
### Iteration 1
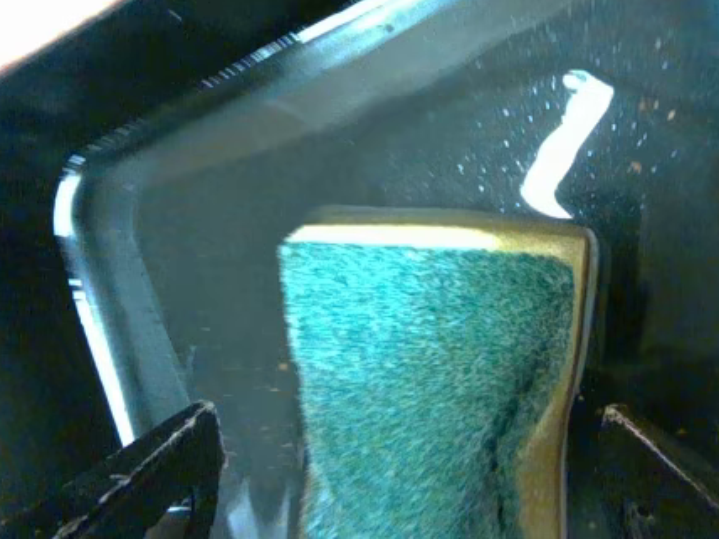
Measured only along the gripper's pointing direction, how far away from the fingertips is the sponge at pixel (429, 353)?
0.8 cm


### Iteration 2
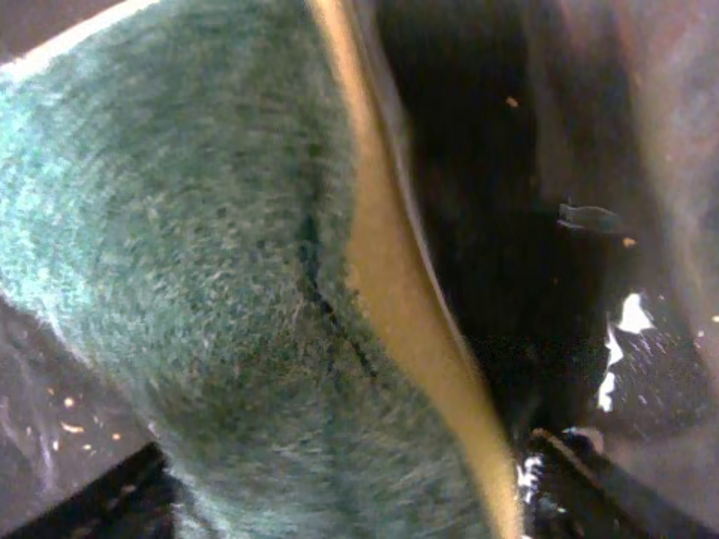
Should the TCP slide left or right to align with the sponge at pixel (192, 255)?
left

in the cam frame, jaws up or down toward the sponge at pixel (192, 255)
up


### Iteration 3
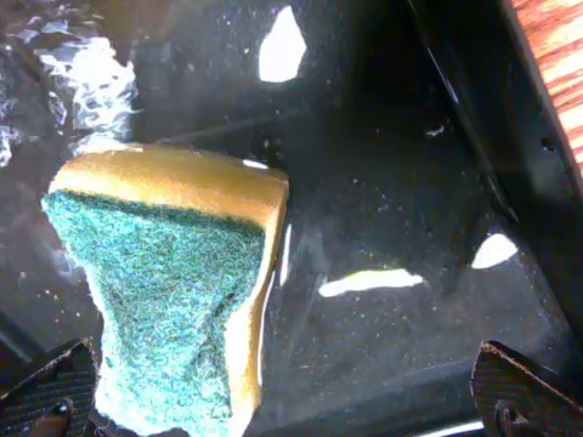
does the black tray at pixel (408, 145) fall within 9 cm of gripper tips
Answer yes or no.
yes


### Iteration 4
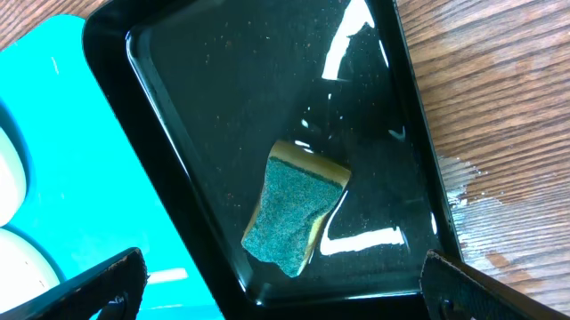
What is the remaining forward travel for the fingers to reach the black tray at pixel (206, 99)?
14.4 cm

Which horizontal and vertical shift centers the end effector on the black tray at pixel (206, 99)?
left by 5.8 cm and up by 2.2 cm

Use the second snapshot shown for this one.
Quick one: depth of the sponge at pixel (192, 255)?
8.2 cm


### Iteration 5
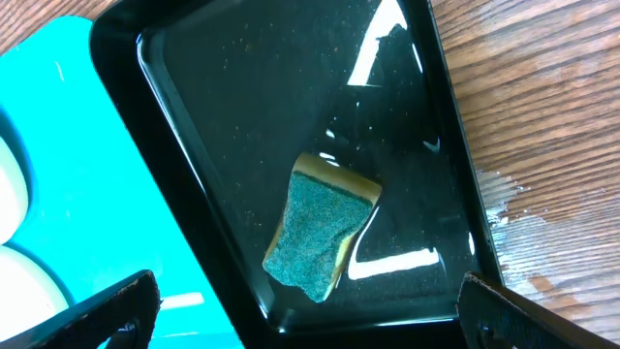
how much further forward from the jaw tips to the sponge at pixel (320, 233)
9.6 cm


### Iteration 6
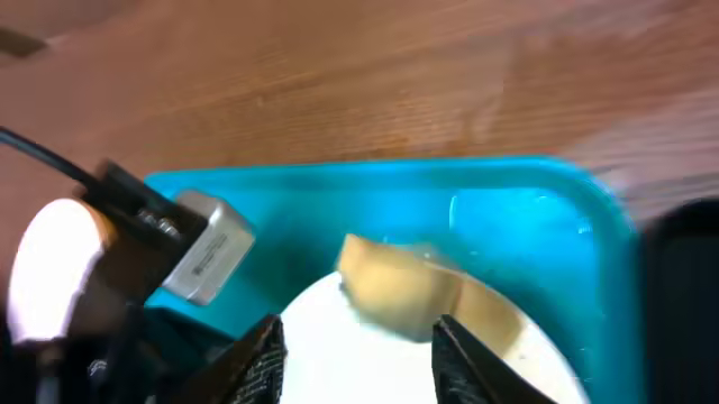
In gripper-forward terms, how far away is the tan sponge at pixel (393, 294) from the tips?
7.2 cm

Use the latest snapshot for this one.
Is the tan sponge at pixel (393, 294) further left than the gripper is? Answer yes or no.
no

